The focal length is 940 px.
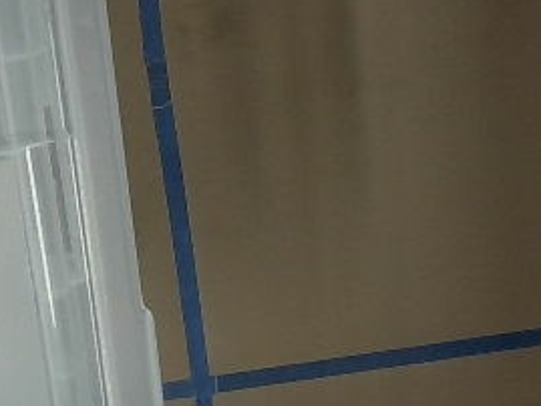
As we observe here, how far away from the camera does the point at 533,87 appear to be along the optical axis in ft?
1.599

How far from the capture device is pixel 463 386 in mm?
529

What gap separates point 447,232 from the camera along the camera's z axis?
0.503m

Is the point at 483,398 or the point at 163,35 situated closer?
the point at 163,35

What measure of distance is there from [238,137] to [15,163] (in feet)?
0.531

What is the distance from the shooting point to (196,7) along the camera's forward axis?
1.488ft

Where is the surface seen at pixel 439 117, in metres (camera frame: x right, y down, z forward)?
(0.086, -0.044, 0.485)

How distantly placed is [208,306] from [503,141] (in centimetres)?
17.5

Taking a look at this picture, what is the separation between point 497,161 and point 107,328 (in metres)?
0.270

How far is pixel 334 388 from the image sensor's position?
519 mm

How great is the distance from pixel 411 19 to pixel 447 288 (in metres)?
0.145

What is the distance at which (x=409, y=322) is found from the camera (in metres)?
0.514

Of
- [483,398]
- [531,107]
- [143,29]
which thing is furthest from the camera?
[483,398]

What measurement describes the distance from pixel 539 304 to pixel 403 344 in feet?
0.250

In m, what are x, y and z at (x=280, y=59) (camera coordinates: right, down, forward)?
(0.005, -0.072, 0.466)

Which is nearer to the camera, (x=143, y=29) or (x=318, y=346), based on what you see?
(x=143, y=29)

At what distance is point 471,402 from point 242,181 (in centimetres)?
17.9

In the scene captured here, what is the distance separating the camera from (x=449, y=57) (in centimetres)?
47.7

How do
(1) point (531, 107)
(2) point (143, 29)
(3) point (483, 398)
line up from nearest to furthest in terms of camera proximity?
(2) point (143, 29) < (1) point (531, 107) < (3) point (483, 398)

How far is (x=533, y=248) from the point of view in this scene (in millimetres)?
511

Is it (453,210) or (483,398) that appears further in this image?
(483,398)

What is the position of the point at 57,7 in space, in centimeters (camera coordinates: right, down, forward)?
(-6.4, -5.9, 27.5)

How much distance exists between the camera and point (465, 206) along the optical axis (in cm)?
50.0
